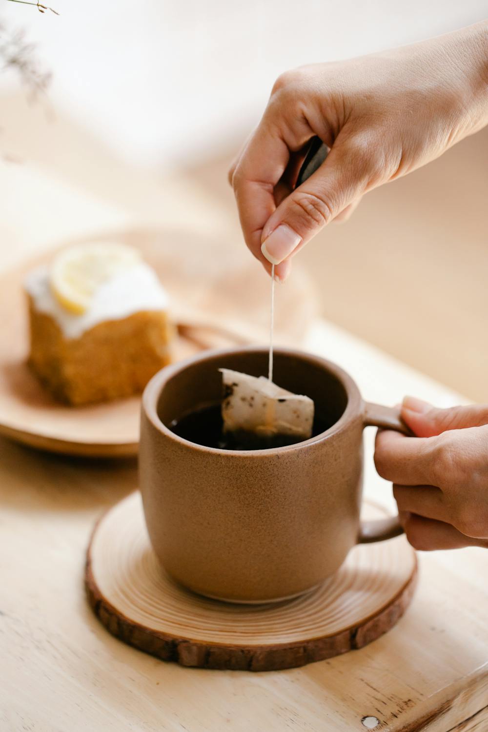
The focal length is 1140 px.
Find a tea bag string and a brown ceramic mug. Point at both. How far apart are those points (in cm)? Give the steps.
Tea bag string: at (271, 329), depth ~ 46.8 cm
Brown ceramic mug: at (257, 488), depth ~ 41.1 cm
Offset across the image ~ 6.0 cm
Depth offset = 46.8 - 41.1 = 5.7 cm
Distance = sqrt(offset across the image**2 + depth offset**2) = sqrt(6.0**2 + 5.7**2) = 8.3 cm
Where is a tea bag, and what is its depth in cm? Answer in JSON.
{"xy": [264, 408], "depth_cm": 44.9}
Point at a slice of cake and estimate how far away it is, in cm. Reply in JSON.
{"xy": [96, 323], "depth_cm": 60.5}
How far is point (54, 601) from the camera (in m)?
0.464
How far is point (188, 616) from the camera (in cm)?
44.3
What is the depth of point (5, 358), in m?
0.623
